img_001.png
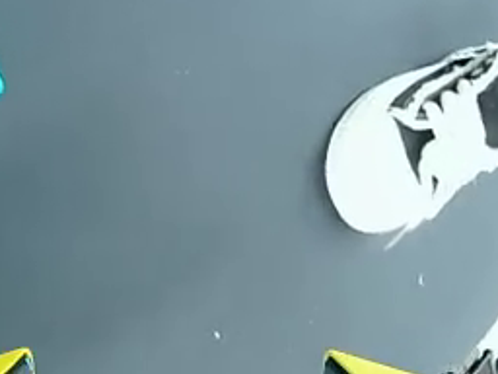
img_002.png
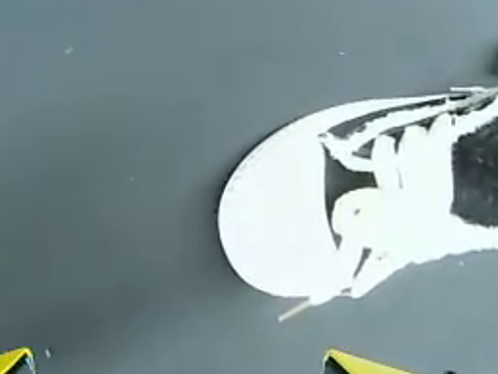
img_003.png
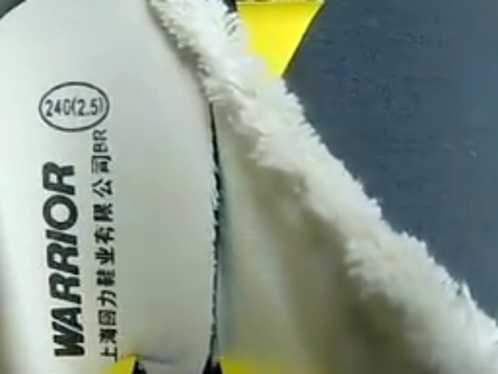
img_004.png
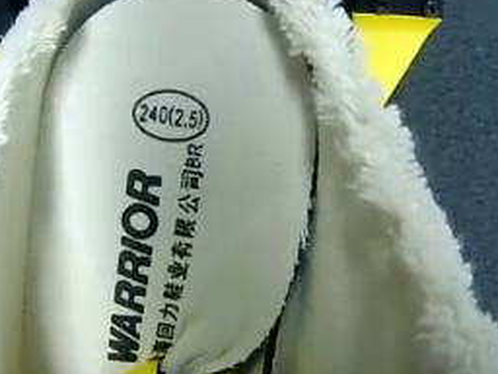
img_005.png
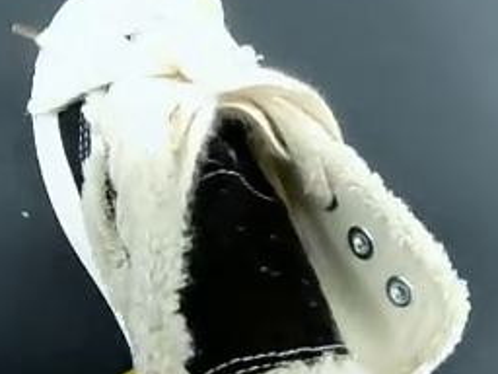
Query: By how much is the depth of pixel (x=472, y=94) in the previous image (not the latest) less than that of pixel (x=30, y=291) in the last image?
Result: 4.1 centimeters
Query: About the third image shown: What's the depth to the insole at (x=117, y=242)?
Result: 9.3 centimeters
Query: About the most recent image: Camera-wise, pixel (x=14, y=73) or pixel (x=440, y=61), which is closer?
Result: pixel (x=14, y=73)
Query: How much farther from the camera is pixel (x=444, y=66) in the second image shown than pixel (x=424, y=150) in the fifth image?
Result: 4.6 centimeters
